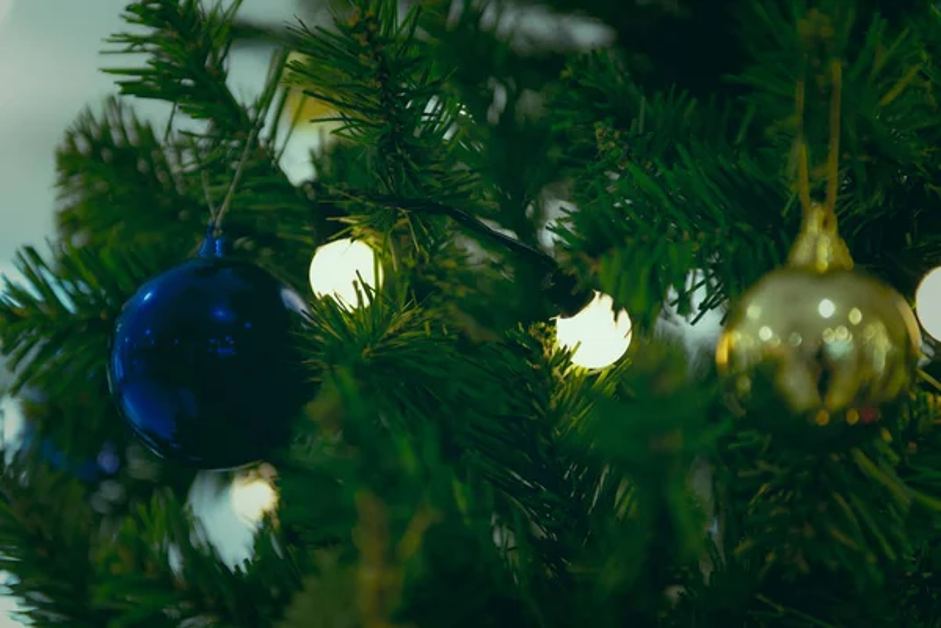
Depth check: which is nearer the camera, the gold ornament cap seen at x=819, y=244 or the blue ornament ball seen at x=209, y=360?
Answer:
The gold ornament cap
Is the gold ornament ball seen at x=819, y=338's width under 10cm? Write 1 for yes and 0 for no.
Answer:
1
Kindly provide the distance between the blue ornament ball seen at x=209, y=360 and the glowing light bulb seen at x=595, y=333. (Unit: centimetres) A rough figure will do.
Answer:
12cm
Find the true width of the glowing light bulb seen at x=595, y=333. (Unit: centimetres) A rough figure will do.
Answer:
2cm
